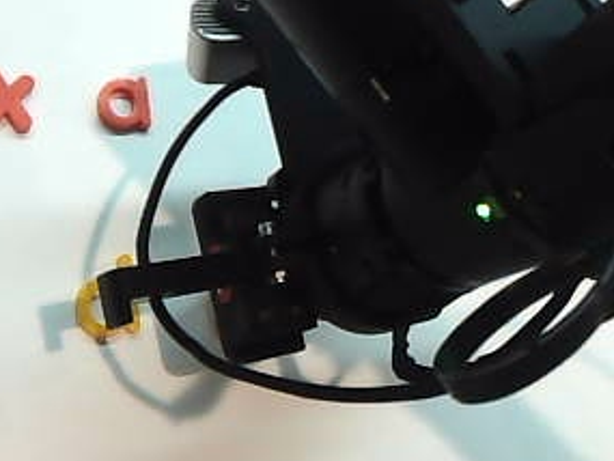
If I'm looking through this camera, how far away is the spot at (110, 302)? 30.7 cm
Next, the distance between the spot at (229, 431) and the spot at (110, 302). 12.7 cm
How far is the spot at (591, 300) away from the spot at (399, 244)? 7.7 cm
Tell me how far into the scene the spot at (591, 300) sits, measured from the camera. 20.6 cm
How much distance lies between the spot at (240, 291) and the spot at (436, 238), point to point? 9.0 cm
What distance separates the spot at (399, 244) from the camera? 27.4 cm
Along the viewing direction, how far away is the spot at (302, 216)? 31.6 cm
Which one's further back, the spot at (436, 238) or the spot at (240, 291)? the spot at (240, 291)
